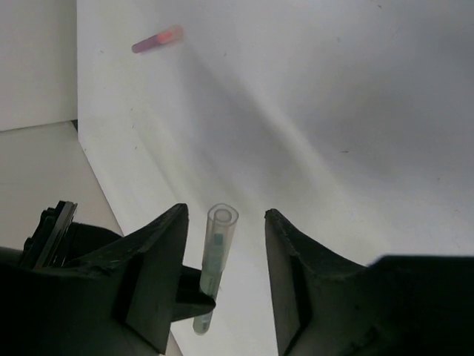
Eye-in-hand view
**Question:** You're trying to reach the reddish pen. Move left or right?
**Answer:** Relative to my fingers, the reddish pen is on my left.

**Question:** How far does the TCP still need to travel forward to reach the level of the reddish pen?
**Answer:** The along-axis distance from the fingertips to the reddish pen works out to 249 mm.

